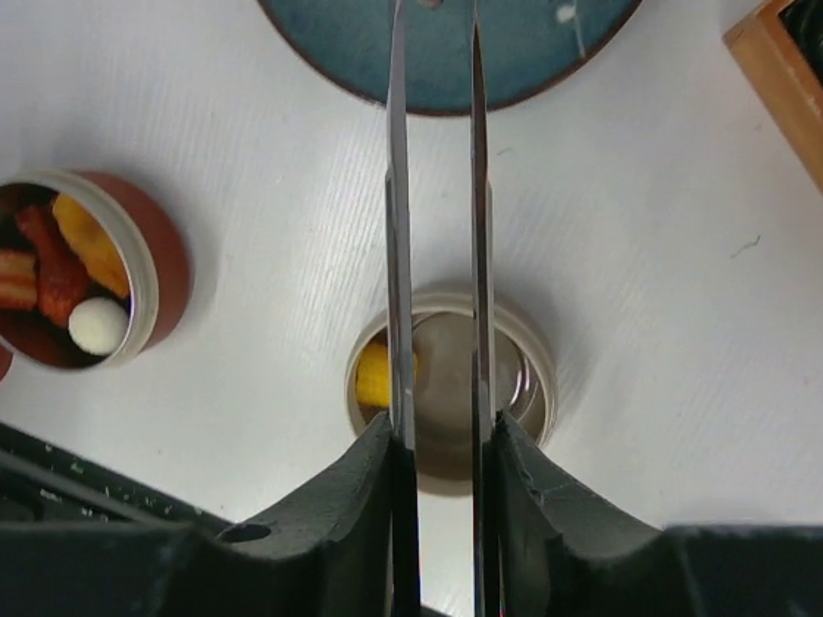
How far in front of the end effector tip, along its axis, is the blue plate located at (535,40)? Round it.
about 20 cm
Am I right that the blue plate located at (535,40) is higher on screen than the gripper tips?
yes
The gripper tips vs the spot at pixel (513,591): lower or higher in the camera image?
higher
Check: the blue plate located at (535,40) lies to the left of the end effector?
no
